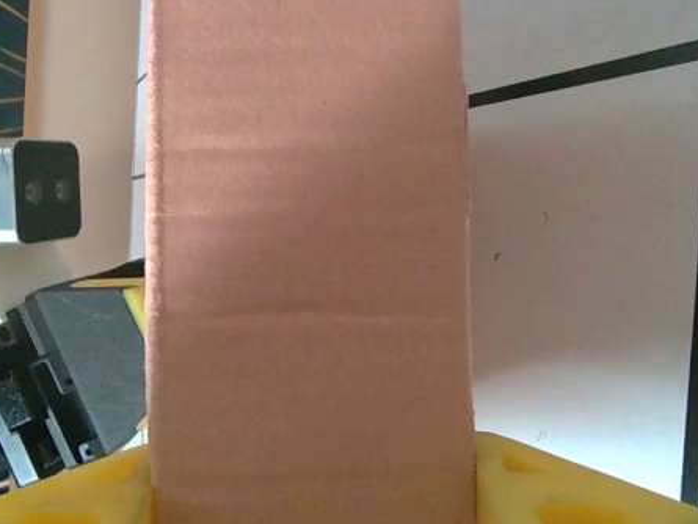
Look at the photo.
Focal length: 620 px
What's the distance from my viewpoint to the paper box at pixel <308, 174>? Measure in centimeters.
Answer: The paper box at pixel <308, 174> sits about 7.6 centimeters away.
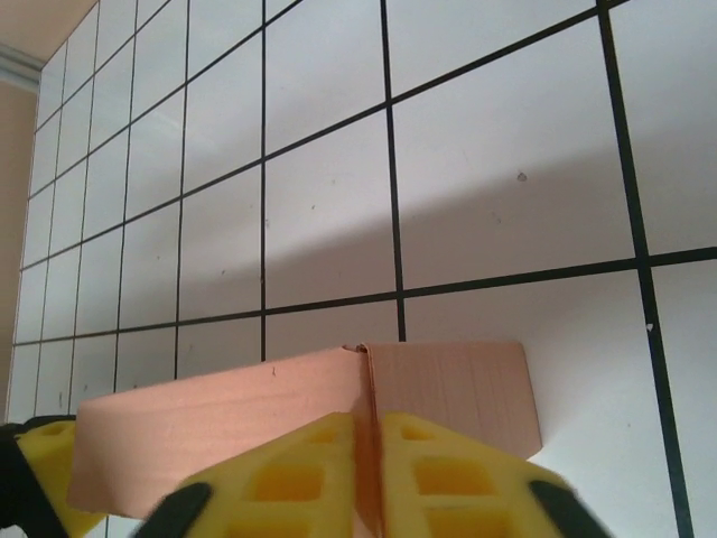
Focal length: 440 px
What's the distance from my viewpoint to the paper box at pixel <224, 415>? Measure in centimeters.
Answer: The paper box at pixel <224, 415> sits about 11.7 centimeters away.
